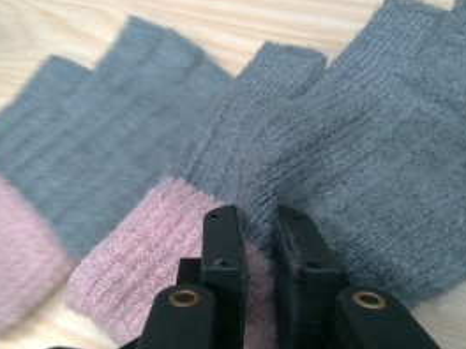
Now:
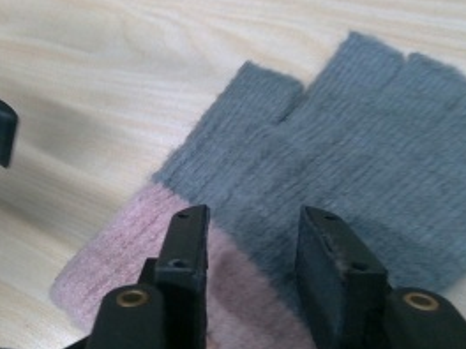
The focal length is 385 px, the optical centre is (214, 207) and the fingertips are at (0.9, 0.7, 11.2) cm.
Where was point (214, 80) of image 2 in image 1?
[35, 51]
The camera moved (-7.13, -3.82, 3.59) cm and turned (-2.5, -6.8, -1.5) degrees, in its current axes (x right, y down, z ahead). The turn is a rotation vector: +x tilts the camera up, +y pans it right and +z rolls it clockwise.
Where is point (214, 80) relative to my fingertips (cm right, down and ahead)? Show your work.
Match in image 1: (35, 51)
Lens distortion: small
Without the rotation = (35, 51) rotated by (2.5, 6.8, 1.5) degrees = (89, 35)
Parallax in x = 89 − 214 = -125 px
Pixels from centre = 89 − 214 = -125 px
Depth = (focal length × move right − pixels from centre × move ahead) ÷ parallax = (385 × (-7.13) − (-125) × 3.59) ÷ (-125) = (-2745.05 − (-448.75)) ÷ (-125) = -2296.3 ÷ (-125) = 18.4 cm
Right of the camera = (x − centre x) × depth ÷ focal length = (214 − 214) × 18.4 ÷ 385 = 0.0 cm
Down from the camera = (y − centre y) × depth ÷ focal length = (80 − 207) × 18.4 ÷ 385 = -6.1 cm
From the fingertips = (right, down, depth) − fingertips = (0.0, -6.1, 18.4) − (0.9, 0.7, 11.2) = (-0.9, -6.8, 7.2) cm
Is that point where the fingertips would close? no
